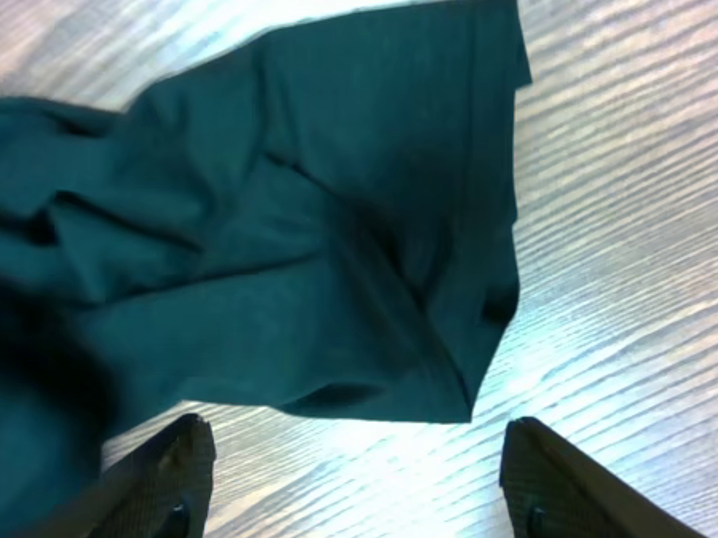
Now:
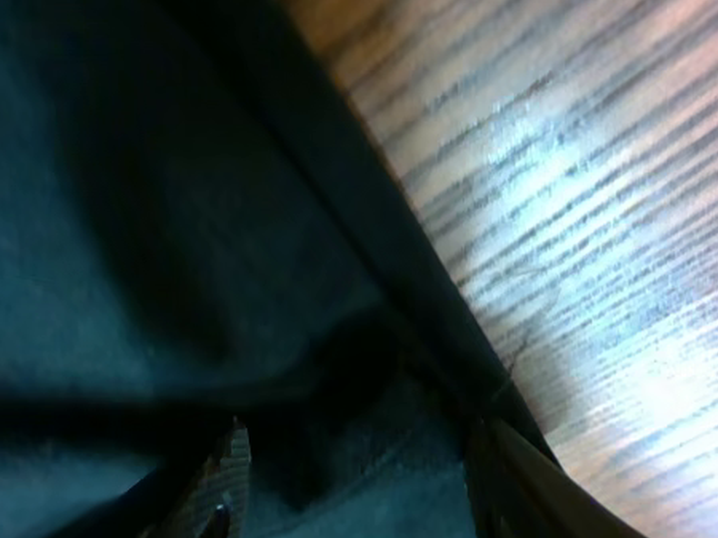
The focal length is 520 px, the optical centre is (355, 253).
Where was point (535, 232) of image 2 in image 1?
[521, 240]
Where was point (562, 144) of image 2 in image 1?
[534, 210]
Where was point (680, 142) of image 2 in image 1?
[570, 219]
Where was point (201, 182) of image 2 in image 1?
[419, 194]
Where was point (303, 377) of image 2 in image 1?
[422, 283]
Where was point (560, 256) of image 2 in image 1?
[529, 253]
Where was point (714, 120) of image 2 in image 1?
[581, 214]
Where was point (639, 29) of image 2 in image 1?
[558, 180]
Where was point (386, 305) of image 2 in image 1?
[464, 257]
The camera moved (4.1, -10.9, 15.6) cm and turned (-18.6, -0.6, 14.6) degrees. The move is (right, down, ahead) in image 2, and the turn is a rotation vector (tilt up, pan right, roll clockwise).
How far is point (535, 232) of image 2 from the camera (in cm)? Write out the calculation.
Match in image 1: (521, 240)
Lens distortion: small
With the camera's turn undone = (521, 240) rotated by (18.6, 0.6, -14.6) degrees = (508, 18)
Parallax in y = 18 - 232 = -214 px
Pixels from centre = 18 - 253 = -235 px
Depth = (focal length · move down - pixels from centre · move ahead) / parallax = (520 · (-10.9) - (-235) · 15.6) / (-214) = (-5668 - (-3666)) / (-214) = -2002 / (-214) = 9.4 cm
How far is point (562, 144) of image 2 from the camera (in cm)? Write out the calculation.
Match in image 1: (534, 210)
Lens distortion: small
With the camera's turn undone = (534, 210) rotated by (18.6, 0.6, -14.6) degrees = (517, -21)
Parallax in y = -21 - 144 = -165 px
Pixels from centre = -21 - 253 = -274 px
Depth = (focal length · move down - pixels from centre · move ahead) / parallax = (520 · (-10.9) - (-274) · 15.6) / (-165) = (-5668 - (-4274.4)) / (-165) = -1393.6 / (-165) = 8.4 cm
